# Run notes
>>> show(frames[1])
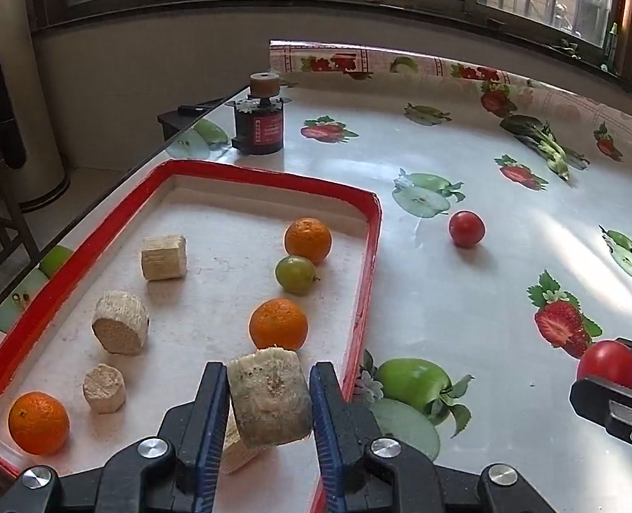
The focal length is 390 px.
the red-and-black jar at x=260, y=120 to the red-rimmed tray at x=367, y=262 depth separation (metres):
0.127
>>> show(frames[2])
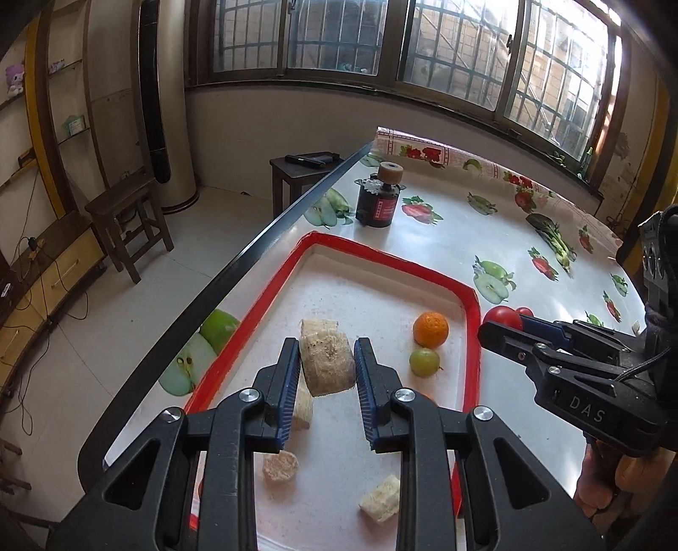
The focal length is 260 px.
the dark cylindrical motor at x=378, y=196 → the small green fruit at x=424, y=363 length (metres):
0.228
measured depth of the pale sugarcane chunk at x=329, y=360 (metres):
0.109
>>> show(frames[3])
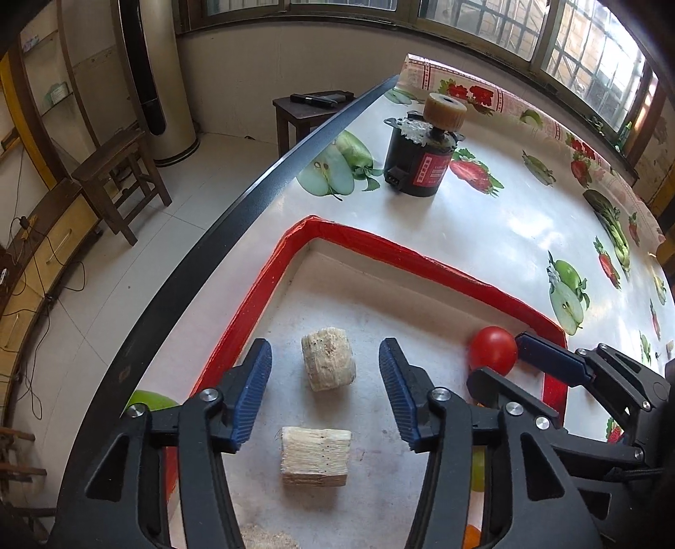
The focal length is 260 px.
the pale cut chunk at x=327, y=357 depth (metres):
0.116
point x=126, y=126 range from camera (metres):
1.116
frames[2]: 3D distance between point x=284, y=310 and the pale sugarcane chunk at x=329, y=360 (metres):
0.149
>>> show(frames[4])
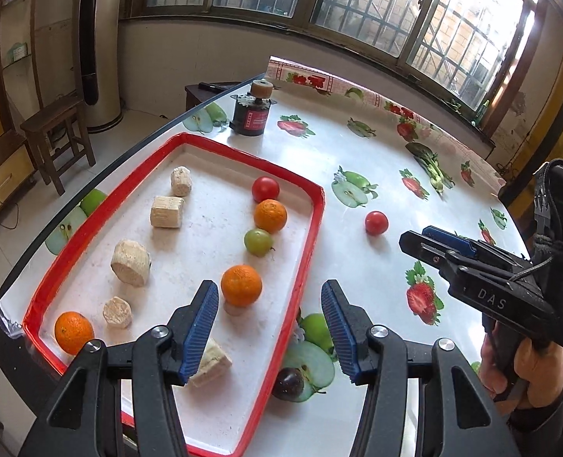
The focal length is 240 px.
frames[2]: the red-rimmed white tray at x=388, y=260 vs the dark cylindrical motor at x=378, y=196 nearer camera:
red-rimmed white tray
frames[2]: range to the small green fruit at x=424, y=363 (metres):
0.205
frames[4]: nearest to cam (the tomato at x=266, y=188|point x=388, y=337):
point x=388, y=337
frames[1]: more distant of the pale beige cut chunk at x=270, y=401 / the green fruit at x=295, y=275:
green fruit
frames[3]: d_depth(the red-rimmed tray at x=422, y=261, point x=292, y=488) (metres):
0.043
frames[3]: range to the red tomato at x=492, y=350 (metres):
0.120
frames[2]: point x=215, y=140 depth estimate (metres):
1.586
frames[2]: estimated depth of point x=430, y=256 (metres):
0.342
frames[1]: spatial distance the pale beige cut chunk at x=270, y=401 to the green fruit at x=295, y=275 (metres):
0.162
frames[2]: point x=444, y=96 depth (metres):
1.033
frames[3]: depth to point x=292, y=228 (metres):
0.142
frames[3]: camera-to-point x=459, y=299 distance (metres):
0.150
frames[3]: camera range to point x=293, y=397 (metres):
0.125
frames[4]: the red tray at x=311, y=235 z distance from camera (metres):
0.250
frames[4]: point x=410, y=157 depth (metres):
0.521
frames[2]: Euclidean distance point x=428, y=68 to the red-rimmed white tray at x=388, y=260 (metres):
1.447
